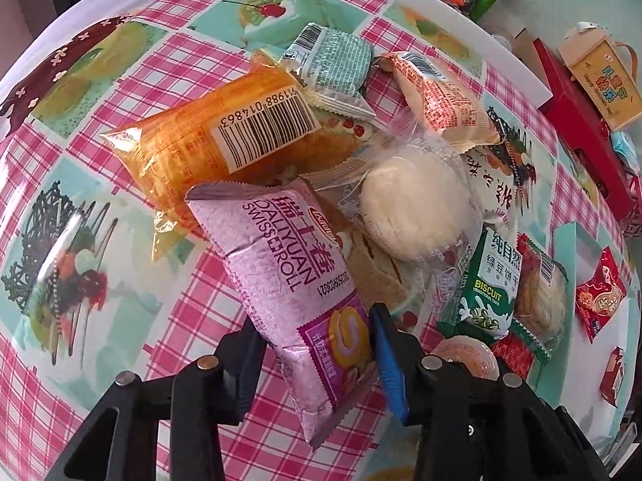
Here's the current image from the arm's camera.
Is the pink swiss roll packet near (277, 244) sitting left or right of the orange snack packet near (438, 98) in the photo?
left
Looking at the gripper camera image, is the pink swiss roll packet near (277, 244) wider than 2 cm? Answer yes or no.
yes
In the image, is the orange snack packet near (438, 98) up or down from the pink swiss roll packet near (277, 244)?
up
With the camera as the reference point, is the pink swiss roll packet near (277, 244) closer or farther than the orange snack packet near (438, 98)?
closer
